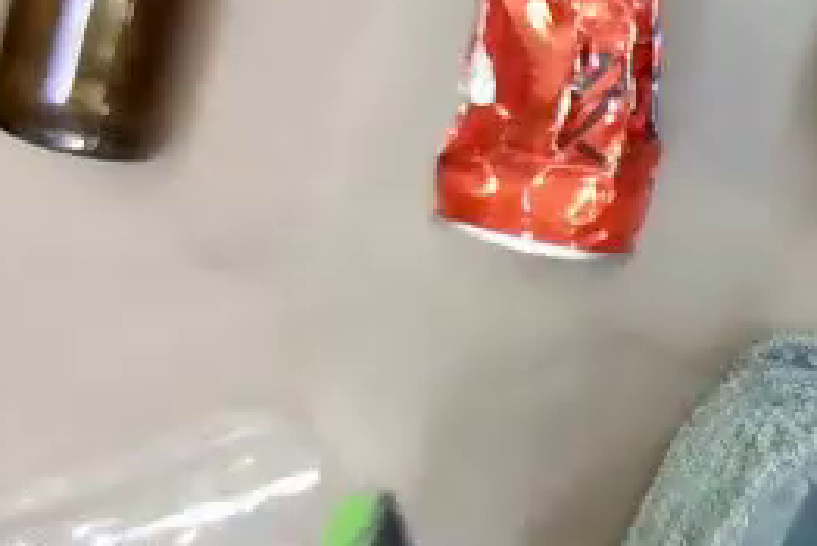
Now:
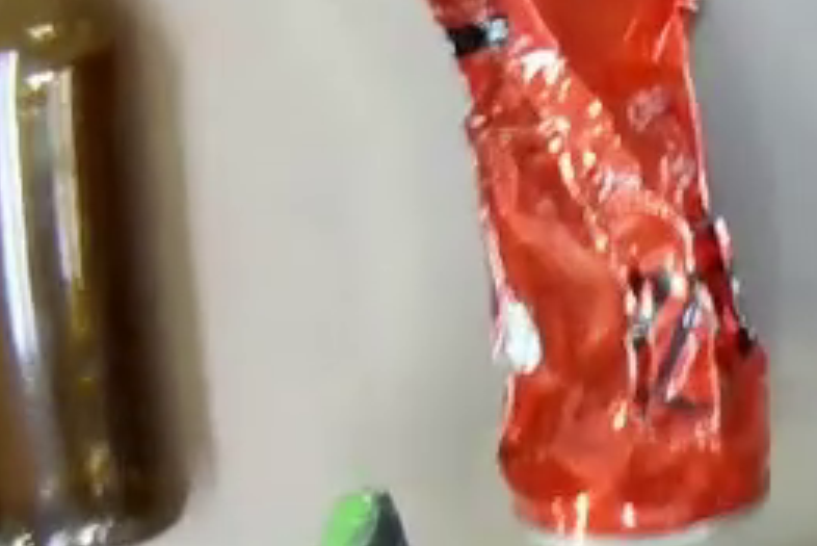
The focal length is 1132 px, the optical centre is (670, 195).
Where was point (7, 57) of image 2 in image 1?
out of view
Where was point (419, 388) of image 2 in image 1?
[376, 124]
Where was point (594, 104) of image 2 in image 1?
out of view
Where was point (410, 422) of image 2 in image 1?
[358, 150]
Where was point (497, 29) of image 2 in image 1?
out of view
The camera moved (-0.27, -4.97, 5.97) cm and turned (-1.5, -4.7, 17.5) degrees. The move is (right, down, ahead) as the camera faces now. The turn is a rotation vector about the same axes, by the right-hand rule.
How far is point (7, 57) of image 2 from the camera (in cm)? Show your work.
Match in image 1: out of view, so can't triangulate
Estimated depth ≈ 20.5 cm
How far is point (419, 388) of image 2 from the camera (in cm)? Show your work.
Match in image 1: (376, 124)
Lens distortion: small
Corrected for the turn = (376, 124) rotated by (1.5, 4.7, -17.5) degrees = (460, 172)
Parallax in y = 172 − 388 = -216 px
Pixels from centre = 172 − 195 = -23 px
Depth = (focal length × move down − pixels from centre × move ahead) ÷ parallax = (1132 × (-4.97) − (-23) × 5.97) ÷ (-216) = (-5626.04 − (-137.31)) ÷ (-216) = -5488.73 ÷ (-216) = 25.4 cm
